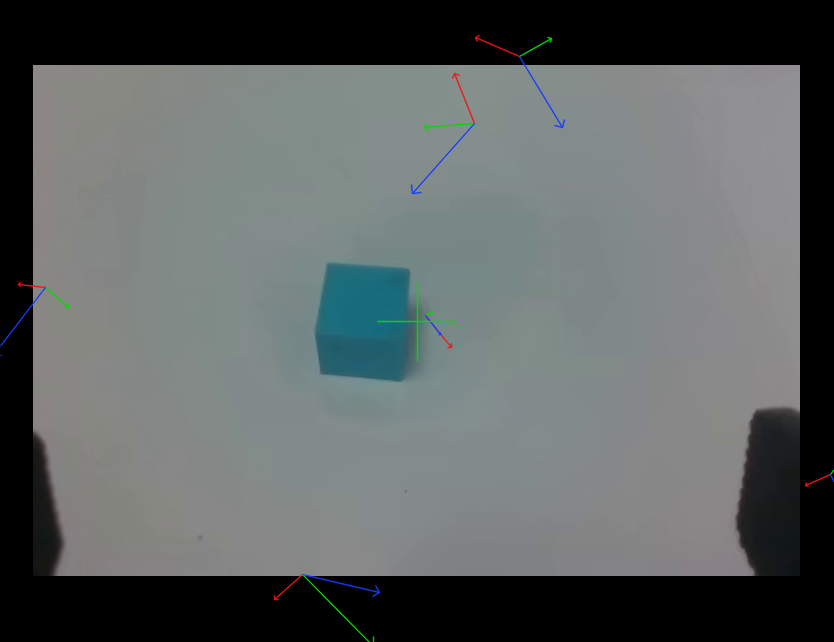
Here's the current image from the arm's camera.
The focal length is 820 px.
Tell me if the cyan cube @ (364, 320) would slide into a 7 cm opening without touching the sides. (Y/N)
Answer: Y
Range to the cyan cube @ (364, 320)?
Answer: 39.6 cm
